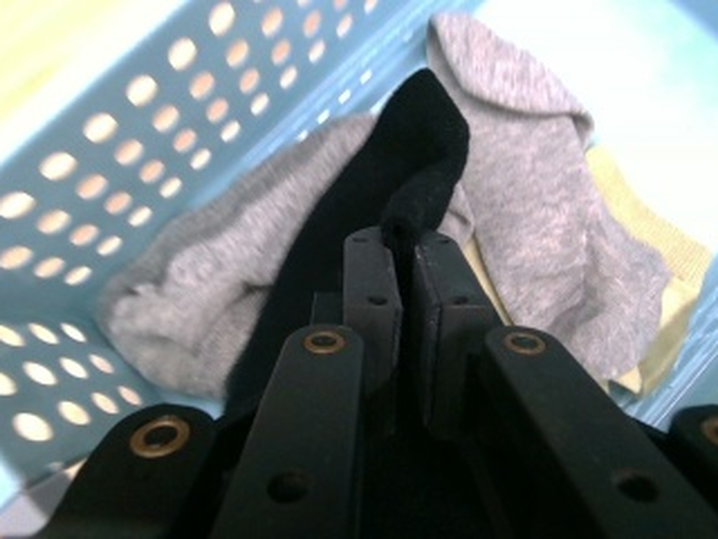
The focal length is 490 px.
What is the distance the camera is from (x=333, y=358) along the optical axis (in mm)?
74

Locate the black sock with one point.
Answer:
[382, 189]

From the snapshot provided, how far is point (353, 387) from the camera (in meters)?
0.067

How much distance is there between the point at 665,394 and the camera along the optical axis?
186 mm

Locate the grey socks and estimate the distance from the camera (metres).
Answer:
(562, 214), 0.177 metres

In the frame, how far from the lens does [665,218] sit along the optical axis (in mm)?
189

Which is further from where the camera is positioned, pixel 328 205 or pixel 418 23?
pixel 418 23

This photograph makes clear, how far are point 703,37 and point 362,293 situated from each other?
0.708 ft

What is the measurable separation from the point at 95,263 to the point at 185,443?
0.456 ft

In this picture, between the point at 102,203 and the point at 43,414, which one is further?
the point at 102,203

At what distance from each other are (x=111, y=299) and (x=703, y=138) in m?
0.246

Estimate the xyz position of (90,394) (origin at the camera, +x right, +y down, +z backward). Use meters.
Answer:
(-0.083, 0.039, -0.151)

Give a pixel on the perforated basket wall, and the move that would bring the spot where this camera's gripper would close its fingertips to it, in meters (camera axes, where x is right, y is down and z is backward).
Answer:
(54, 201), offset (-0.098, -0.022, -0.028)

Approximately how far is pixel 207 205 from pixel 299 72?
2.48 inches

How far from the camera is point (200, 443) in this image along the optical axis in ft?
0.200

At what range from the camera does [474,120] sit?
19.6cm

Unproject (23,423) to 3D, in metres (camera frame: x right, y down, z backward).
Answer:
(-0.082, 0.038, -0.119)

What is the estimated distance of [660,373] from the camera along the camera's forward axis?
18.6 centimetres

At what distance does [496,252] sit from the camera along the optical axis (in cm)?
18.3

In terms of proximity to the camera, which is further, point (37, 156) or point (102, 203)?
point (102, 203)
